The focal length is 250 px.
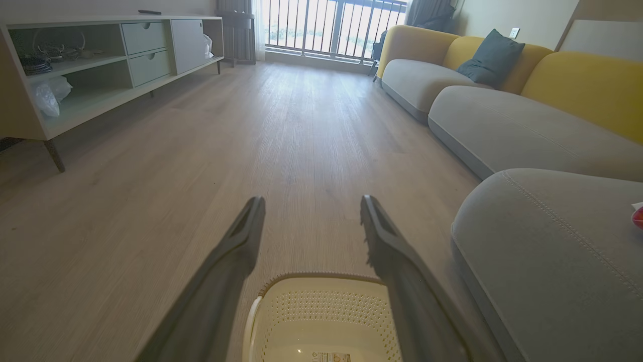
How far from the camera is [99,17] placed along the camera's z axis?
100.2 cm

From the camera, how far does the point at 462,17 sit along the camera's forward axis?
9.611 feet

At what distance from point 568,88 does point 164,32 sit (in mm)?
2357

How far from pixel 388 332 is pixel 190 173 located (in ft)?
2.961

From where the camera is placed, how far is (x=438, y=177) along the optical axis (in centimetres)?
123.0

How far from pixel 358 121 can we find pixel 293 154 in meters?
0.746

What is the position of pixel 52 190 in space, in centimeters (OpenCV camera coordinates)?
(-93.9, 5.9, 82.5)

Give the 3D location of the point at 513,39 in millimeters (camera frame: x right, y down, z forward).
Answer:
(1729, -1194, 2104)

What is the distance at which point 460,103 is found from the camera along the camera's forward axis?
1.409 m

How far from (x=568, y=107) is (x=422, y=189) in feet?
3.425

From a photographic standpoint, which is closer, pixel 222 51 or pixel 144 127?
pixel 144 127

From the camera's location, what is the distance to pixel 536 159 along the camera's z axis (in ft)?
2.934

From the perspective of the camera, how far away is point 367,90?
2.736 metres

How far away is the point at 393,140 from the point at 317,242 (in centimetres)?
102.7

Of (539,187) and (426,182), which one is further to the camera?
(426,182)

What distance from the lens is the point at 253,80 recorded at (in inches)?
99.25

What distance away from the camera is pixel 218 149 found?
1.195 m

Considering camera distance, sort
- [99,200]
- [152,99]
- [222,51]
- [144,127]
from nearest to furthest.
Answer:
[99,200], [144,127], [152,99], [222,51]

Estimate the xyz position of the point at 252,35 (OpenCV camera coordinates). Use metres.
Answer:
(-0.856, -1.763, 3.129)

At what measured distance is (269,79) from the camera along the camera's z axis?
2.605 metres

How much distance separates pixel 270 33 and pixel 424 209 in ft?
11.996

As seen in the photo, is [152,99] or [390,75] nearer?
[152,99]

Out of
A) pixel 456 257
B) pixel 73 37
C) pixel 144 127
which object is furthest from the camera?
pixel 144 127
